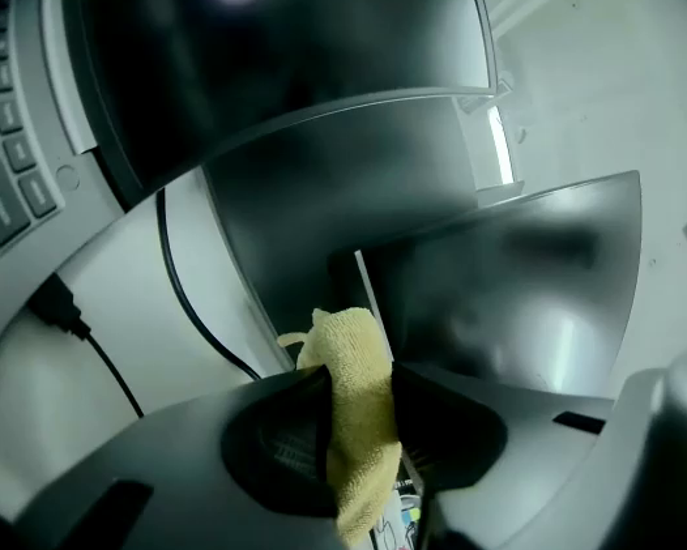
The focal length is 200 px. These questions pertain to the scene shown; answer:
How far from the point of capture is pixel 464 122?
80.11 inches

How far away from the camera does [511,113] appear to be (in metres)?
1.25

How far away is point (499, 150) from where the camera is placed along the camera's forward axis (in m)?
1.53

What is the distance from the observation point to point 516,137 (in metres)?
1.29
